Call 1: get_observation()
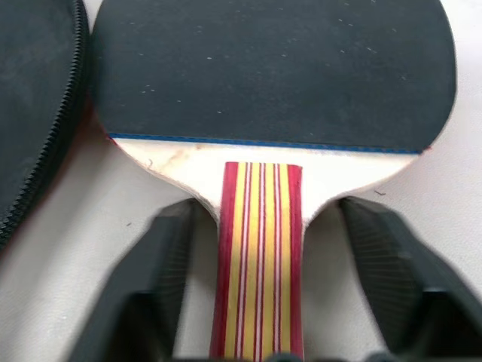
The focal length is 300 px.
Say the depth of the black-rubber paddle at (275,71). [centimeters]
11.5 cm or so.
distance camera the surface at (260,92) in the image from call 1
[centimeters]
The depth is 11.2 cm.
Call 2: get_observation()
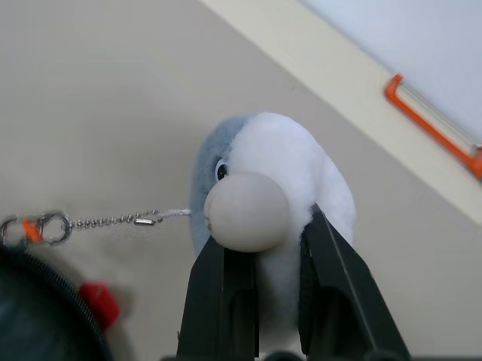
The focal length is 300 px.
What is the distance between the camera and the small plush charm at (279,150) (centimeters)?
The depth is 8.1 cm.
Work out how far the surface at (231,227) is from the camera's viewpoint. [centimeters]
The camera is 6.6 cm from the surface at (231,227).
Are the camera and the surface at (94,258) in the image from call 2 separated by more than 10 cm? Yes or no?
yes
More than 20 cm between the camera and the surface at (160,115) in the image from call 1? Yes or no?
no
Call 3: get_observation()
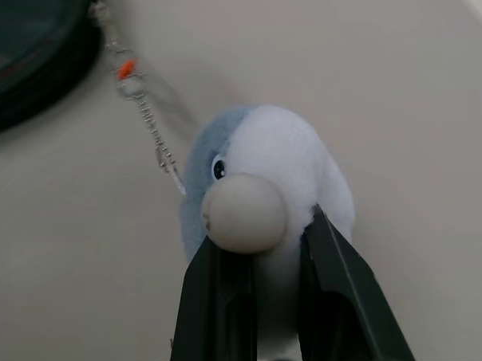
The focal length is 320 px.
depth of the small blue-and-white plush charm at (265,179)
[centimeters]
That's 7.0 cm.
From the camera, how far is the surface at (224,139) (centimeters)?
It's about 9.3 cm away.
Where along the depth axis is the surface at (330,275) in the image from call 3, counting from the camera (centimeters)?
The surface at (330,275) in the image from call 3 sits about 6.2 cm away.
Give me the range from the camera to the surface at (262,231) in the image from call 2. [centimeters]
Estimated at 6.6 cm.
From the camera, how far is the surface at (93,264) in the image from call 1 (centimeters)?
Maybe 10.7 cm.
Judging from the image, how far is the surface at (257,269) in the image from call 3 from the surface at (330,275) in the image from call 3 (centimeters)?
Best guess: 1.6 cm.
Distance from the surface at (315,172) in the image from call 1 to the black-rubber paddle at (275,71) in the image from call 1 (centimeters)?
About 4.3 cm.
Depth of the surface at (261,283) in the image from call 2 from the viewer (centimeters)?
Estimated at 7.1 cm.
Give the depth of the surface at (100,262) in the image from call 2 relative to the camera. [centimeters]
I'd say 18.6 cm.
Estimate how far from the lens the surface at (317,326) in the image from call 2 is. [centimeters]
Close to 6.6 cm.
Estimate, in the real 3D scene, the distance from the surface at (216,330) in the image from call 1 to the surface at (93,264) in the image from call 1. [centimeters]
Estimated: 5.5 cm.
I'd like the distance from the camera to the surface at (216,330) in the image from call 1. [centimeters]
8.0 cm or so.
